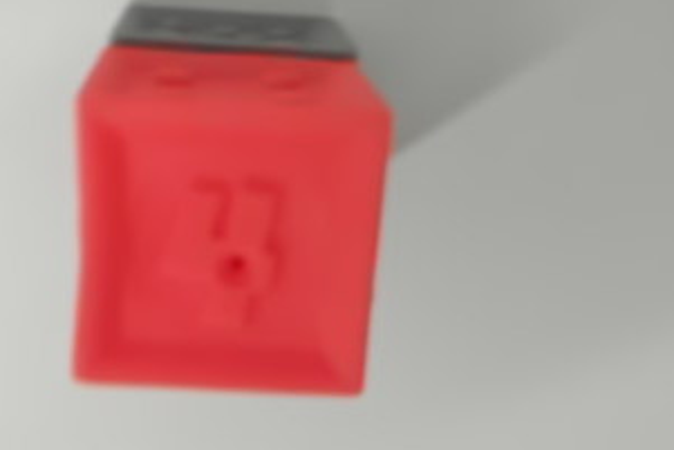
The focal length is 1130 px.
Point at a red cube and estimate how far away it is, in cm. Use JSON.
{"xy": [236, 130], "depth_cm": 19.5}
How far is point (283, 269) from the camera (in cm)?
20.3
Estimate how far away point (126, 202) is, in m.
0.199
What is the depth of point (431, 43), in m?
0.293
